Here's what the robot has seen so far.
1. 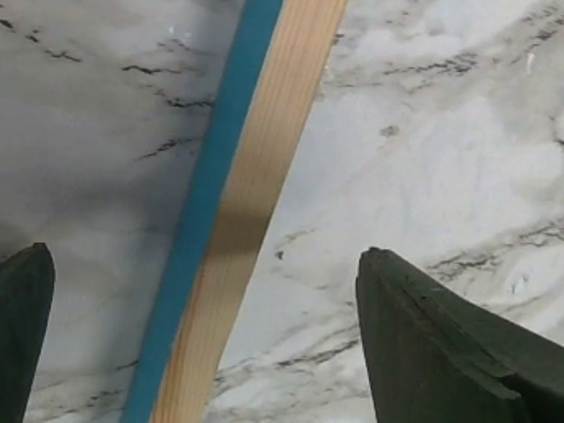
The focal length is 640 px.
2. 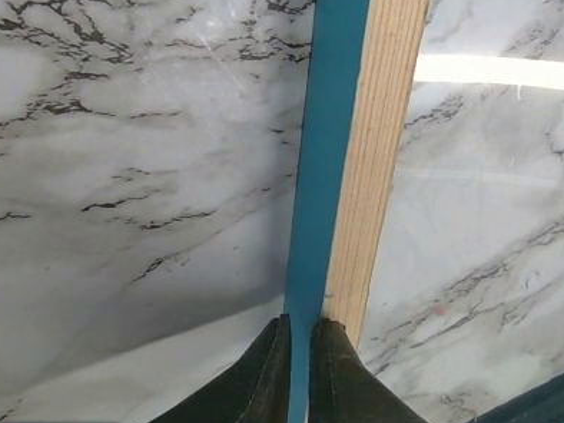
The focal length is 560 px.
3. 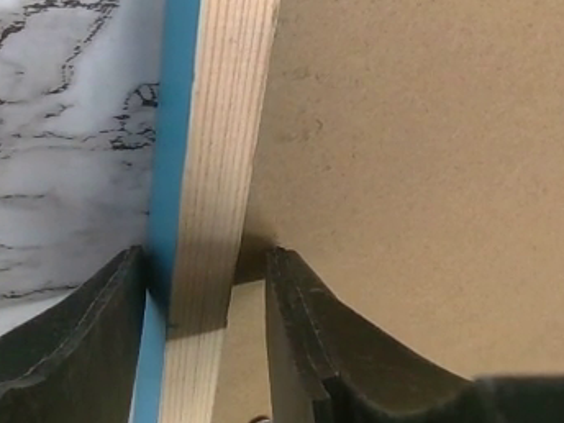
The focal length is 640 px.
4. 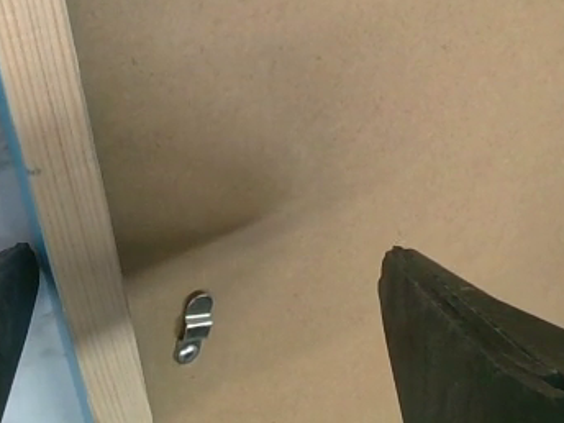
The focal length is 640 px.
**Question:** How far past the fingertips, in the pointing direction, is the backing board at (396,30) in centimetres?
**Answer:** 5.8 cm

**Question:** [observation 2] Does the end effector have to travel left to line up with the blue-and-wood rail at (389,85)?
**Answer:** no

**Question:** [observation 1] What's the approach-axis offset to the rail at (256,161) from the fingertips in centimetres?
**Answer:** 1.7 cm

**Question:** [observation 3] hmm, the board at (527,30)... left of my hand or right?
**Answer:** right

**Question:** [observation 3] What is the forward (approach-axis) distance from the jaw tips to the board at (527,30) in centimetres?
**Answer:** 4.8 cm

